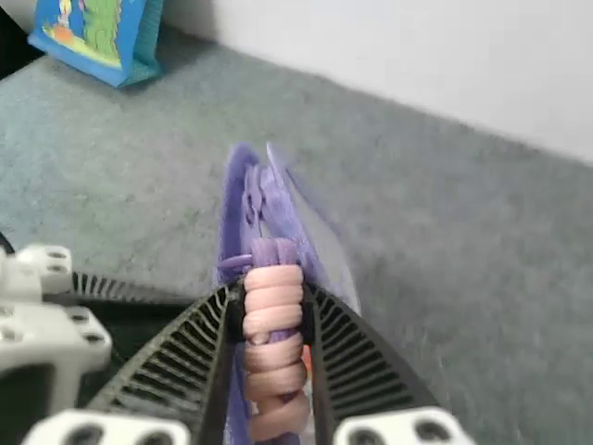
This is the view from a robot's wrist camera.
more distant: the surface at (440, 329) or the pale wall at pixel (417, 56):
pale wall at pixel (417, 56)
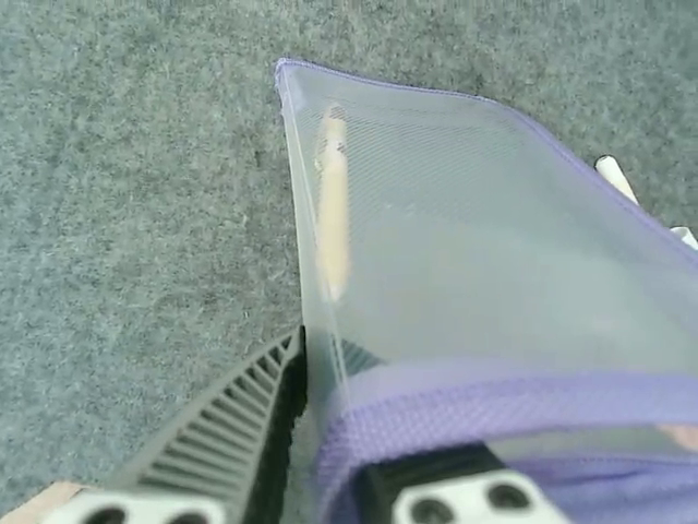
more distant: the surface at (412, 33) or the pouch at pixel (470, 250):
surface at (412, 33)
